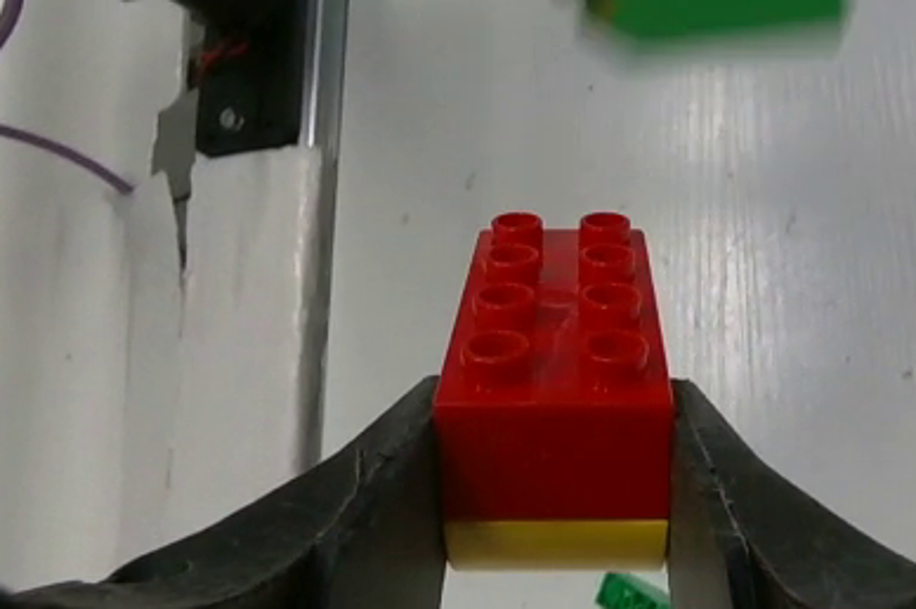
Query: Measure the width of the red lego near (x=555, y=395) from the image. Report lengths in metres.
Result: 0.031 m.
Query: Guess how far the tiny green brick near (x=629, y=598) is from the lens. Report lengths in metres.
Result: 0.366 m.
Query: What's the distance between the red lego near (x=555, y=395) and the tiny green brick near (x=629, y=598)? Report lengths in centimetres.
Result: 26.9 cm.
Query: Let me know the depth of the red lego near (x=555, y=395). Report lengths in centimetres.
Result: 12.0 cm.
